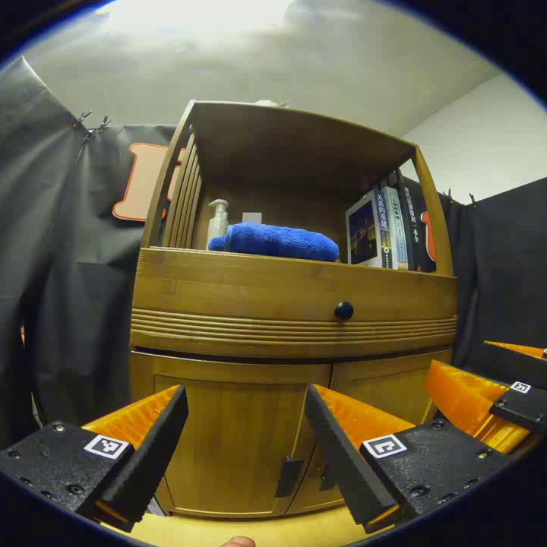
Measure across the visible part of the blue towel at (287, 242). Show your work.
Physical size ≈ 16.8 cm
Edges: (224, 236), (338, 247)
Apparent size = √((338 − 224)² + (247 − 236)²) = 115 px
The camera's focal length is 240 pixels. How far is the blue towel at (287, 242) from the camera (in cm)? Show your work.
Distance = focal length × physical size / apparent size = 240 × 16.8 / 115 = 35.1 cm
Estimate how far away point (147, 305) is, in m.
0.281
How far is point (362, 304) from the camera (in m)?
0.302
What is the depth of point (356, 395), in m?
0.295
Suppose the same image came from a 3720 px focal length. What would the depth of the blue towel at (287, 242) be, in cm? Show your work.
Distance = focal length × physical size / apparent size = 3720 × 16.8 / 115 = 543.4 cm
